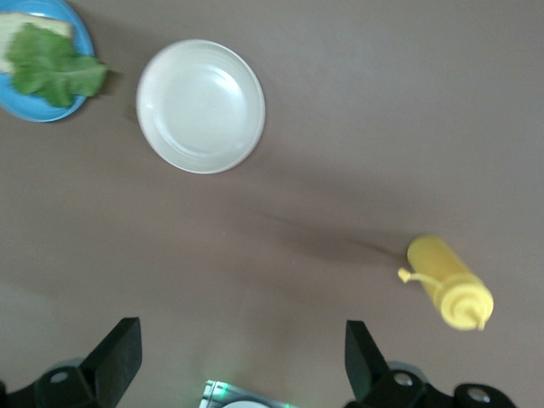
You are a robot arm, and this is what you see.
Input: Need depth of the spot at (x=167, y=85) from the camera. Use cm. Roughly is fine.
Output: 54 centimeters
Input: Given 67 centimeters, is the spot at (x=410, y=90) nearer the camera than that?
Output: yes
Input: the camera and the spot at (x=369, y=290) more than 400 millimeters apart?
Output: yes
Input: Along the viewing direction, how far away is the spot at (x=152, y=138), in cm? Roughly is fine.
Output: 56 centimeters
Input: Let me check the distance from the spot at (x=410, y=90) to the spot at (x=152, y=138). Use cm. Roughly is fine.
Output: 41 centimeters
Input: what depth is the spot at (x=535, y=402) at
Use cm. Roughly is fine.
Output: 64 centimeters
